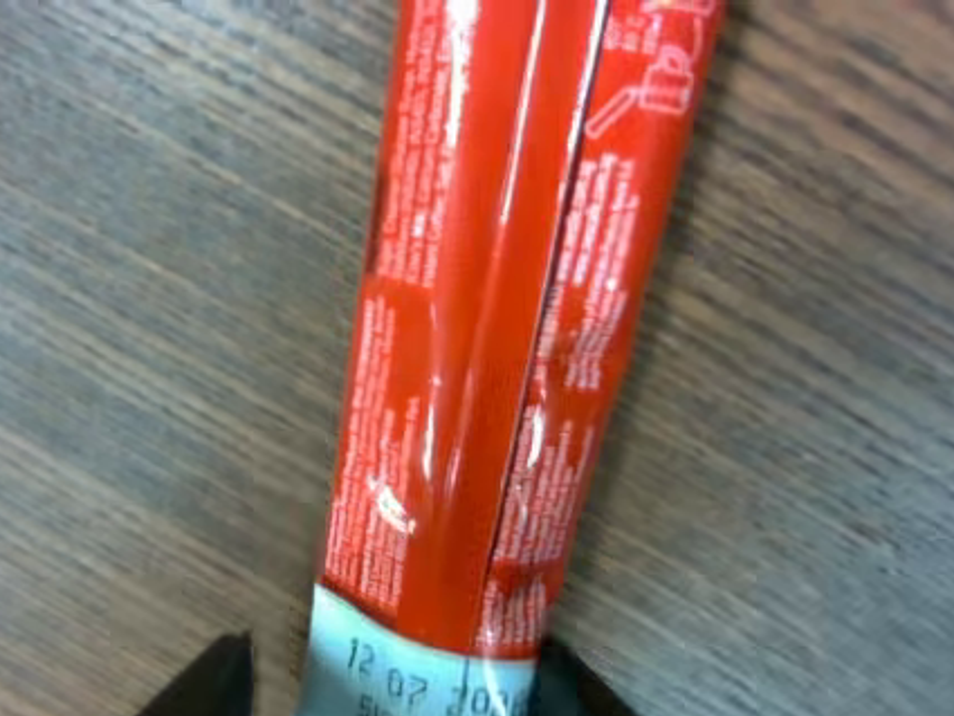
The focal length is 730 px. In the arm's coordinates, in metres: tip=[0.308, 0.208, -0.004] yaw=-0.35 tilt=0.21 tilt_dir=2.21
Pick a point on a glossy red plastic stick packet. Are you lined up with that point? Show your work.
Glossy red plastic stick packet: at (544, 88)
Spot straight below the gripper: (389, 668)
Offset right in the picture ≈ 0.015 m
Offset up in the picture ≈ 0.068 m
Picture right, in the arm's axes = (cos(yaw), sin(yaw)) = (cos(-0.35), sin(-0.35)) = (0.939, -0.343)
Picture up, in the arm's axes = (-sin(yaw), cos(yaw)) = (0.343, 0.939)
Move = offset right × picture right + offset up × picture up = 0.015 × (0.939, -0.343) + 0.068 × (0.343, 0.939) = (0.037, 0.059) m
New position = tip + move = (0.308, 0.208) + (0.037, 0.059) = (0.345, 0.267) m
Length of the move = √(0.037² + 0.059²) = 0.070 m
Lined up (within 0.02 m)? 0.070 ≥ 0.02, so no
